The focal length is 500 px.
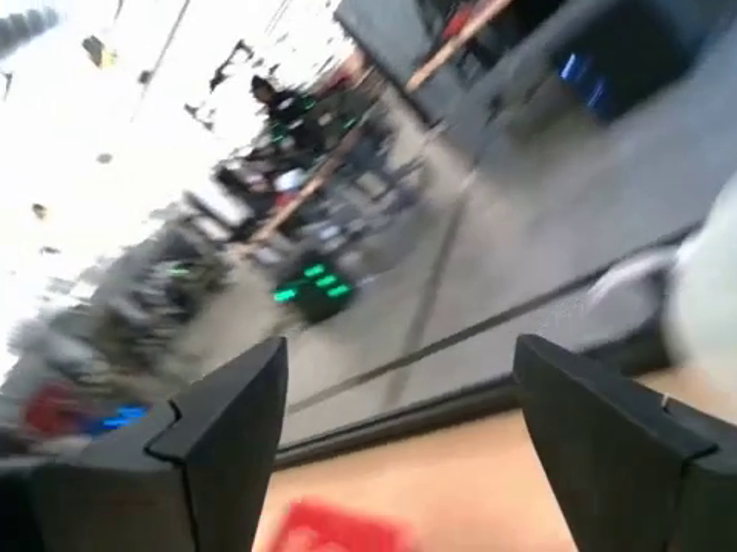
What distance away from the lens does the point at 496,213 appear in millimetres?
2867

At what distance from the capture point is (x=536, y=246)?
7.491 ft

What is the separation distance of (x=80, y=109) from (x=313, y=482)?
4536 mm

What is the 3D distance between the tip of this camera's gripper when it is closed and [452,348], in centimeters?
215.6

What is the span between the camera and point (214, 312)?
4760 millimetres

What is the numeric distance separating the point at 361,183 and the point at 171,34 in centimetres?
181.4

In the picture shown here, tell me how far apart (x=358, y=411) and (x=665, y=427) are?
8.214 ft

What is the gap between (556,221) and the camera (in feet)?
7.483

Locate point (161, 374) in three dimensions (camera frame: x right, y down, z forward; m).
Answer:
(-1.969, 0.943, 4.712)

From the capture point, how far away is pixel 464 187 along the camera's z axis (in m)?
3.585

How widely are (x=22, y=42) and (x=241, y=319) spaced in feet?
9.032

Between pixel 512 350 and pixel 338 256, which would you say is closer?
pixel 512 350

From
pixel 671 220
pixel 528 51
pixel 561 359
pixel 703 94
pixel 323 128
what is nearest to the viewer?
pixel 561 359

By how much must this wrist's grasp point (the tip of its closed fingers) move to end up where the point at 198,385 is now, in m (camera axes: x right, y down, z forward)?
(-0.036, -0.001, -0.030)

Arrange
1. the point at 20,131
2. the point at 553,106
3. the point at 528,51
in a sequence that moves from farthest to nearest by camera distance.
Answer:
the point at 20,131
the point at 553,106
the point at 528,51

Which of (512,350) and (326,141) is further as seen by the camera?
(326,141)

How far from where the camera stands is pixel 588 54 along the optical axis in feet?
7.666

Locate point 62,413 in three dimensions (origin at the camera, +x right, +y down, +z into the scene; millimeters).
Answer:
(-2795, 1253, 4476)

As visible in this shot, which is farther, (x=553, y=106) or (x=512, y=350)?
(x=553, y=106)

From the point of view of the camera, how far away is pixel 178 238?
14.890ft

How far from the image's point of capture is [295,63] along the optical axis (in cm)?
365.6

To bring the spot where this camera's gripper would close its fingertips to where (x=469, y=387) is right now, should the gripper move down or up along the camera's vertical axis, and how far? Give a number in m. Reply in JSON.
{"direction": "down", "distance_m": 0.069}

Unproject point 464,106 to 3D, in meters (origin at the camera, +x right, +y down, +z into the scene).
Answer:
(0.562, -0.997, 2.932)

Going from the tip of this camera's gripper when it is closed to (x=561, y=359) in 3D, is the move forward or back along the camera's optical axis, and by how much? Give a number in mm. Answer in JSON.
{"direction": "back", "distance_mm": 18}

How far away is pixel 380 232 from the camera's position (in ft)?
12.314

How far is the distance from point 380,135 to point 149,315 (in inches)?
107.09

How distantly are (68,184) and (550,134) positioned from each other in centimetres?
390.2
